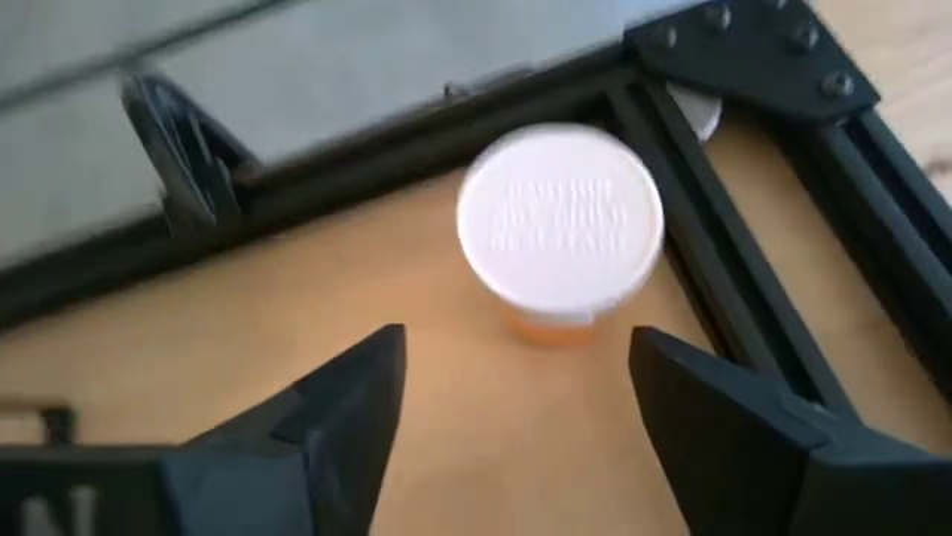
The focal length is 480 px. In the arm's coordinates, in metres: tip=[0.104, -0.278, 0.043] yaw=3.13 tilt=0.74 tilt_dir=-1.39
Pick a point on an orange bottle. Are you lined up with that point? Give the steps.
Orange bottle: pixel (561, 231)
Spot straight below the gripper: (530, 378)
Gap right in the image ≈ 0.012 m
Gap up in the image ≈ 0.023 m
Image right, in the arm's axes = (cos(yaw), sin(yaw)) = (cos(3.13), sin(3.13)) = (-1.000, 0.012)
Image up, in the arm's axes = (-sin(yaw), cos(yaw)) = (-0.012, -1.000)
Move = gap right * image right + gap up * image up = 0.012 * (-1.000, 0.012) + 0.023 * (-0.012, -1.000) = (-0.012, -0.023) m
Target = tip + move = (0.104, -0.278) + (-0.012, -0.023) = (0.092, -0.301) m
Distance to move = sqrt((-0.012)^2 + (-0.023)^2) = 0.026 m
Lined up (within 0.02 m)? 0.026 >= 0.02, so no
